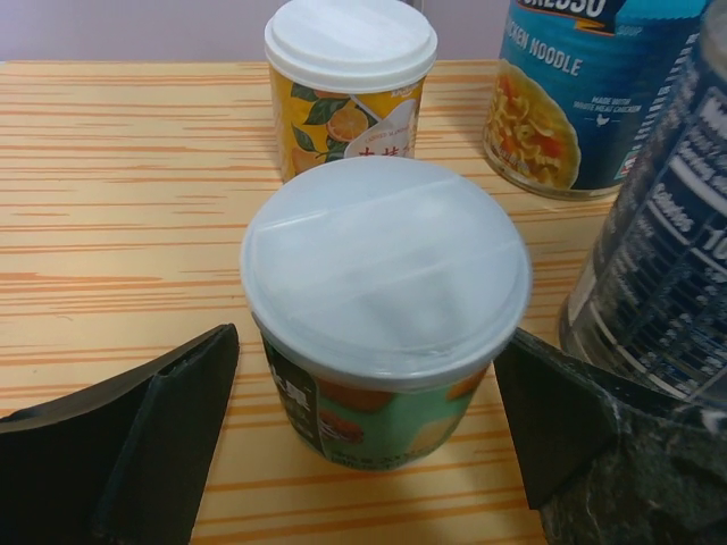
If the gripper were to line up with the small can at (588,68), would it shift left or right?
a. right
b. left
a. right
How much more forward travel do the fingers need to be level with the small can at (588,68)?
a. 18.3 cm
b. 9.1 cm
b. 9.1 cm
